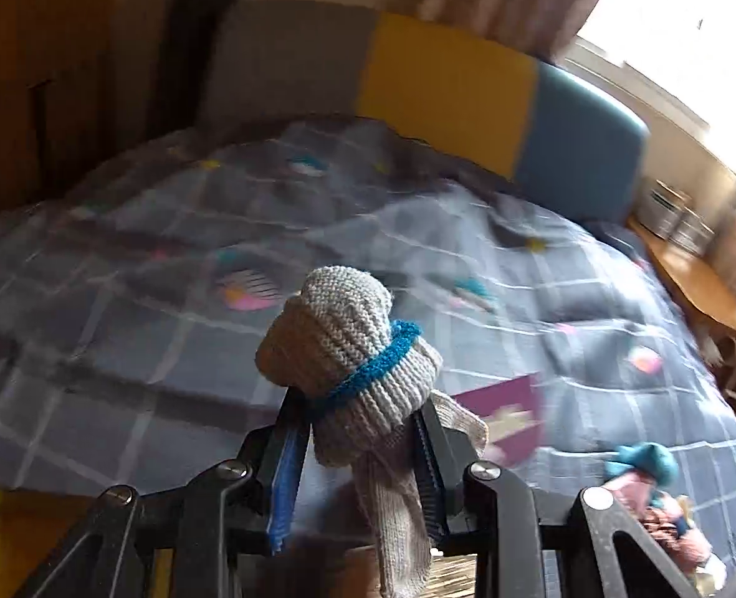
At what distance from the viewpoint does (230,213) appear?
52.8 centimetres

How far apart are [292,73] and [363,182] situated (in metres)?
0.33

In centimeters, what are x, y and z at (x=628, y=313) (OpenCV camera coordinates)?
(45.0, 2.6, 55.1)

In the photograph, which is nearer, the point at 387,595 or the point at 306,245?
the point at 387,595

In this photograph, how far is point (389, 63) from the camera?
28.98 inches

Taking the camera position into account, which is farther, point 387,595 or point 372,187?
point 372,187

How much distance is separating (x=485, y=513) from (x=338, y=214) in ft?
1.75

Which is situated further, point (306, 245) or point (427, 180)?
point (427, 180)

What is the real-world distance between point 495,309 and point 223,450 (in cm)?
43.1

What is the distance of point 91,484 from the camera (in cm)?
24.0

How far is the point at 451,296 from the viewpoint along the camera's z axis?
21.33 inches

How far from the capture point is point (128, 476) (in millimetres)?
258

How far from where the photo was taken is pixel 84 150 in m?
0.91

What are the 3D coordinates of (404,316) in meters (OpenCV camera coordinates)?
(0.045, 0.021, 0.472)

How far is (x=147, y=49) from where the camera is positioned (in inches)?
35.00

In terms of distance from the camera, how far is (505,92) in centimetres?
74.8

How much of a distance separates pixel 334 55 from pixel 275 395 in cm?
74.4
